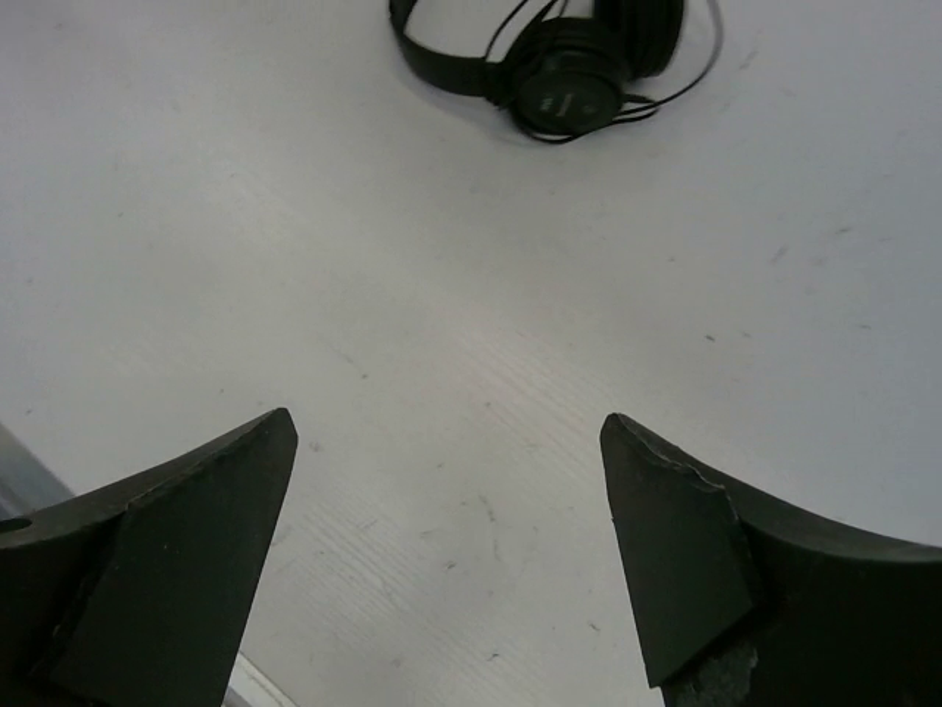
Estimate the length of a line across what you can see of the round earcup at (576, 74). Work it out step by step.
Physical size ≈ 6.3 cm
Endpoints: (512, 84), (626, 68)
Apparent size = √((626 − 512)² + (84 − 68)²) = 115 px
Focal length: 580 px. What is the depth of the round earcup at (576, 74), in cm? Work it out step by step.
Distance = focal length × physical size / apparent size = 580 × 6.3 / 115 = 31.8 cm
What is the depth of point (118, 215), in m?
0.35
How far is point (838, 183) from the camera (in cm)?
35.4
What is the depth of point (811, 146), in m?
0.36
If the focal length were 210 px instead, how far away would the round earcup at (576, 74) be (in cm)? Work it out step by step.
Distance = focal length × physical size / apparent size = 210 × 6.3 / 115 = 11.5 cm
